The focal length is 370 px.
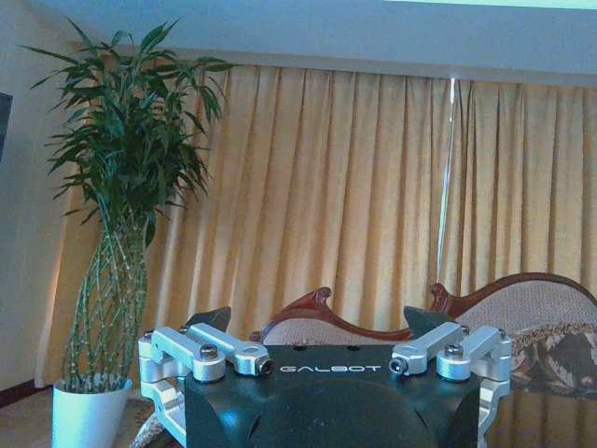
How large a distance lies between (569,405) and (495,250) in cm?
196.3

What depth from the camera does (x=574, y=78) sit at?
230.6 centimetres

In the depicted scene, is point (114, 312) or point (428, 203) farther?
point (428, 203)

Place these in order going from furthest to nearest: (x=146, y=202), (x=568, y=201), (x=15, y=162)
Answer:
(x=568, y=201) → (x=15, y=162) → (x=146, y=202)

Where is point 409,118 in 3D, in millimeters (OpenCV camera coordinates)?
(739, -741, 2460)

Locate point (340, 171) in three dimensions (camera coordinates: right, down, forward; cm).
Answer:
(27.2, -37.9, 244.2)

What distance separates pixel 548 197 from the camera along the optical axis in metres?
2.370

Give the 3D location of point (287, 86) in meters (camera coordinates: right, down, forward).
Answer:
(-0.085, -0.985, 2.542)

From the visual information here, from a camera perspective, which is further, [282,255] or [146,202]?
[282,255]

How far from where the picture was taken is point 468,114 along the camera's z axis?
2.458m

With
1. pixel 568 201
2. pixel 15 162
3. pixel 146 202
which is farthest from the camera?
pixel 568 201

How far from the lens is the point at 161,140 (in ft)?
5.399

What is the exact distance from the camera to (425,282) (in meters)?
2.276

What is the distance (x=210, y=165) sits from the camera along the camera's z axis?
8.179ft

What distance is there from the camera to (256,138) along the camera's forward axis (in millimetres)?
2508

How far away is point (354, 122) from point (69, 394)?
2178 mm

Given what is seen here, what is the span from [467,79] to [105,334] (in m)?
2.705

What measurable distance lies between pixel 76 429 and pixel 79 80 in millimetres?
1757

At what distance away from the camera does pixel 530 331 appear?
5.046ft

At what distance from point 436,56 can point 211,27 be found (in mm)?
1317

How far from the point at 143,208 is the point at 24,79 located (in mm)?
1117

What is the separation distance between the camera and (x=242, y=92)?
255.6 centimetres

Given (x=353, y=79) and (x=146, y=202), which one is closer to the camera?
(x=146, y=202)
